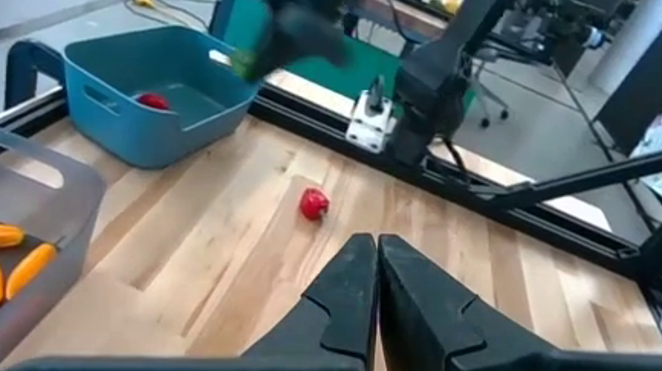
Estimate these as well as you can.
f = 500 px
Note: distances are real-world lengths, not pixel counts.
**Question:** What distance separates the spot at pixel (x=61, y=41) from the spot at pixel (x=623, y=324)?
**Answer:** 2.64 m.

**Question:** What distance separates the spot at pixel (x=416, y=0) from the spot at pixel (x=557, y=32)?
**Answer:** 0.47 m.

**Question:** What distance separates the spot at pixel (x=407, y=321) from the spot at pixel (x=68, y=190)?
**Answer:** 0.36 m.

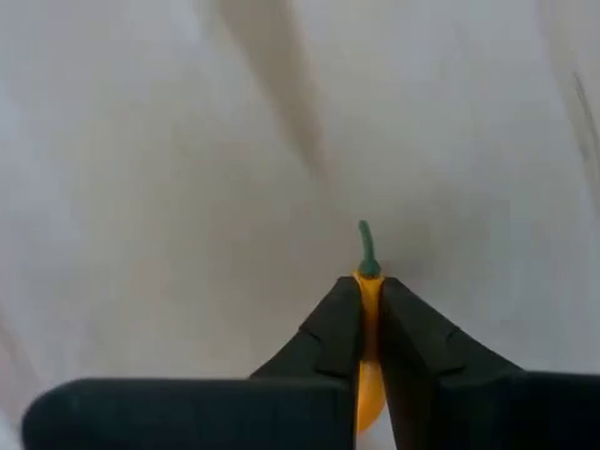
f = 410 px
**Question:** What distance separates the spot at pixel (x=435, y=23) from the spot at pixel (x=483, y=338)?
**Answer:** 0.09 m.

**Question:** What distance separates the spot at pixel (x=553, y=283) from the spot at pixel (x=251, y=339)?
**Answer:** 0.09 m.

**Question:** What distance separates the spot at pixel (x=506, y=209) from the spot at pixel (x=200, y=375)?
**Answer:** 0.10 m.

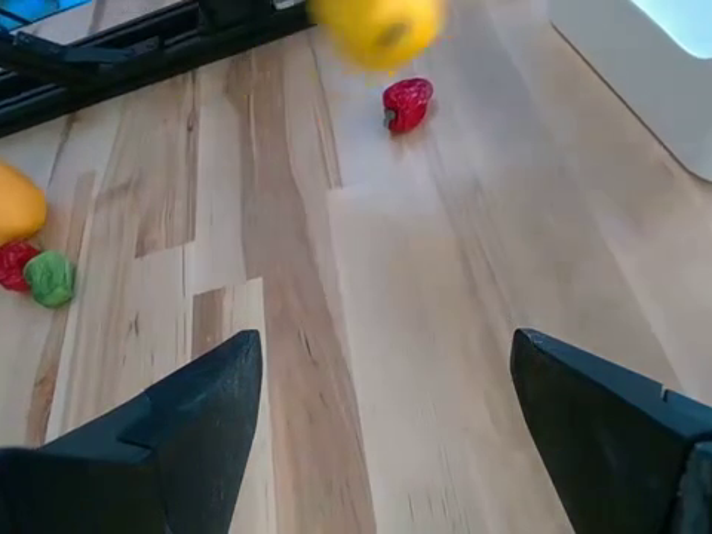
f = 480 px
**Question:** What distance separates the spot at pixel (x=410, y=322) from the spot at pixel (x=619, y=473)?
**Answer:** 0.17 m.

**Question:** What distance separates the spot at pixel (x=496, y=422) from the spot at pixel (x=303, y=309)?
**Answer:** 0.11 m.

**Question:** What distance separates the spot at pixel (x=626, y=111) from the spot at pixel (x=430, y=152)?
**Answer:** 0.11 m.

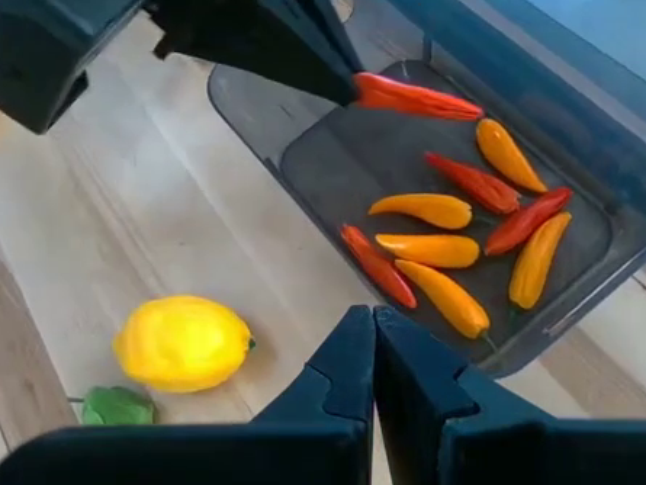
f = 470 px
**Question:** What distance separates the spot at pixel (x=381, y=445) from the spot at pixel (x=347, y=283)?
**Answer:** 0.09 m.

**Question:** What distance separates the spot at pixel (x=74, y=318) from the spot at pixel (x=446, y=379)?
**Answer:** 0.28 m.

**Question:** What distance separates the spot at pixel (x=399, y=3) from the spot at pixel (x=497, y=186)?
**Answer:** 0.15 m.

